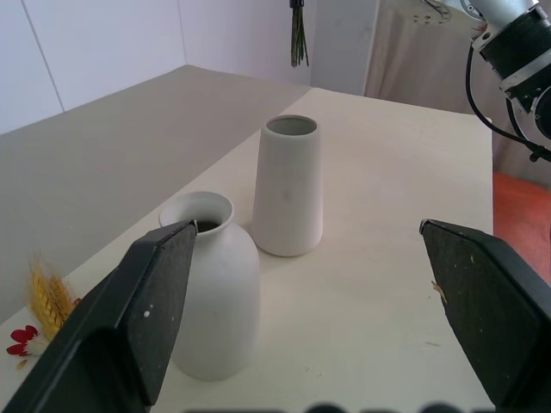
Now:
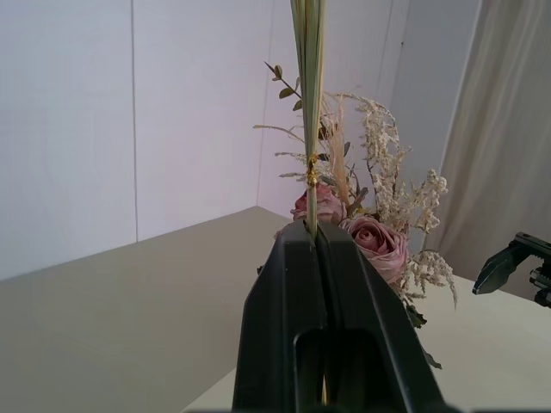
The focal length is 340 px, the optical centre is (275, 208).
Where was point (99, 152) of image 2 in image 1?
out of view
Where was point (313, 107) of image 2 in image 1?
moved
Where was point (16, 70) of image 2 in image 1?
out of view
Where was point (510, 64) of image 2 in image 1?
out of view
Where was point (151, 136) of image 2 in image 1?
out of view
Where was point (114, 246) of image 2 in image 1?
[38, 113]
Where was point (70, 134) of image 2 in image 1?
out of view
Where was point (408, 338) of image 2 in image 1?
on the gripper
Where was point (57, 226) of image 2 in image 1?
out of view
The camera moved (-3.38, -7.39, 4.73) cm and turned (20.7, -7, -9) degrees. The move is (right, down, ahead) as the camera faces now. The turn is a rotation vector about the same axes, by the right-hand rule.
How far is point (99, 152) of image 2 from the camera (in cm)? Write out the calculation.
Match in image 1: out of view, so can't triangulate
Depth ≈ 59.5 cm
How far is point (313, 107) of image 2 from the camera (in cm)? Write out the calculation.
Match in image 1: it moved, so can't triangulate
Depth ≈ 8.6 cm
